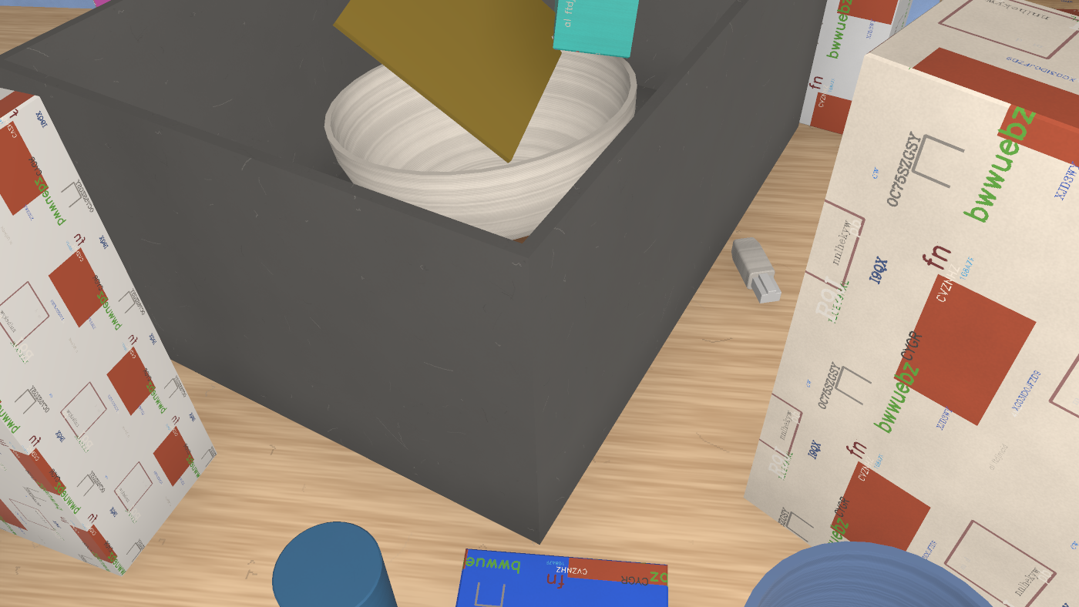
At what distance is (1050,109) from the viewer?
0.21 m

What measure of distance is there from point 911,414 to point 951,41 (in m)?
0.12

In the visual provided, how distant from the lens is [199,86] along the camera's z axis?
1.447ft

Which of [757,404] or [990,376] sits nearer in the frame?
[990,376]

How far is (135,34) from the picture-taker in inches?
15.66

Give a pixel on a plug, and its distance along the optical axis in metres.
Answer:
(755, 269), 0.478 metres

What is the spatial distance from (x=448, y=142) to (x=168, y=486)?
236 millimetres

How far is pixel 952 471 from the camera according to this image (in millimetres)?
286

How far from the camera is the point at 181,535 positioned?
37.9 centimetres

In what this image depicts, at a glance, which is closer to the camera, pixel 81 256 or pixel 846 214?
pixel 846 214

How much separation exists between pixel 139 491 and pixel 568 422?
0.19 metres

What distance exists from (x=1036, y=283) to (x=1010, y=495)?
0.275 ft

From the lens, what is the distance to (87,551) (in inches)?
14.04

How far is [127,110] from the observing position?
1.042 feet

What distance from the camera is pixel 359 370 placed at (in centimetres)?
35.4

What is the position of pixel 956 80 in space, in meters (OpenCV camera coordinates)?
(0.109, -0.058, 0.219)

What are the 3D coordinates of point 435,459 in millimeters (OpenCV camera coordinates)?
(-46, 69, 370)

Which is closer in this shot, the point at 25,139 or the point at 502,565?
the point at 25,139
